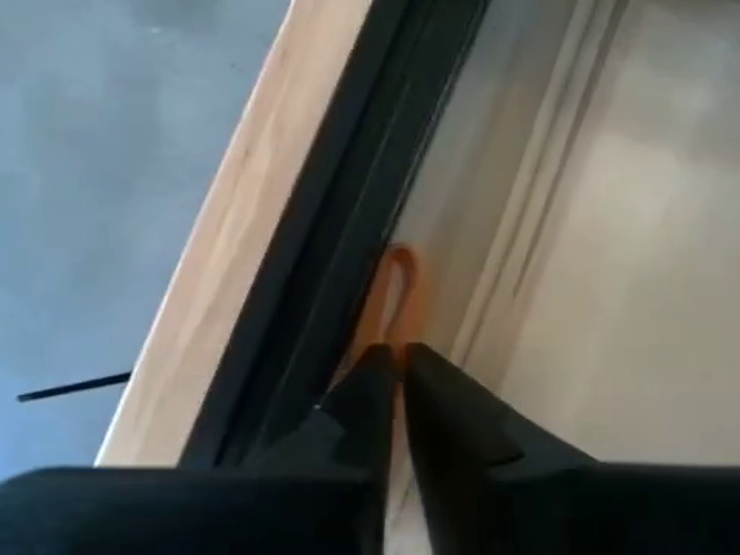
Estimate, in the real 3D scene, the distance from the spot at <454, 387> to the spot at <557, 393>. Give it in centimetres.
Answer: About 3.7 cm.
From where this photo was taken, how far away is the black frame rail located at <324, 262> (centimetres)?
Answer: About 9.6 cm.
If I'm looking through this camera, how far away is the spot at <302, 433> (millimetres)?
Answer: About 65 mm.
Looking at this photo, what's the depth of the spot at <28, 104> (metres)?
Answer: About 1.086 m.
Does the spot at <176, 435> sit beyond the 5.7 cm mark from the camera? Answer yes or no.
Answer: Yes.
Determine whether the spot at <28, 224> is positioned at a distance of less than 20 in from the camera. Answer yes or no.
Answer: No.
